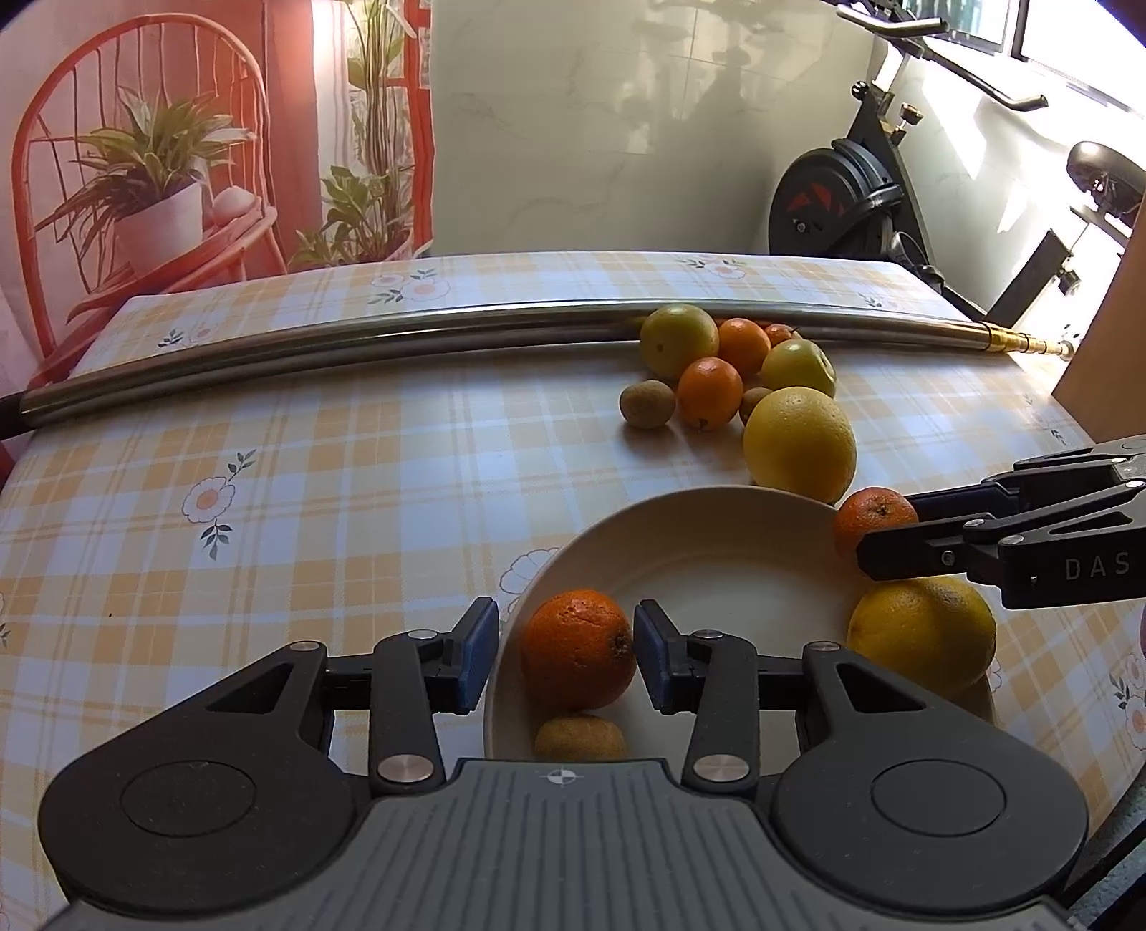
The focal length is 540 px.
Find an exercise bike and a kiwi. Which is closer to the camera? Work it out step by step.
Exercise bike: at (860, 194), depth ≈ 97.4 cm
Kiwi: at (647, 405), depth ≈ 27.5 cm
Compare the depths: 27.5 < 97.4
Closer: kiwi
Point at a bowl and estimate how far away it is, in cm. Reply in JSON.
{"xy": [731, 566], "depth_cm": 21.9}
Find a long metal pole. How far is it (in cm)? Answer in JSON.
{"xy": [359, 344], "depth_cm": 29.7}
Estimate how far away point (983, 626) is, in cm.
14.7
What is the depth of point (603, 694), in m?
0.156
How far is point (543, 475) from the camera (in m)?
0.259
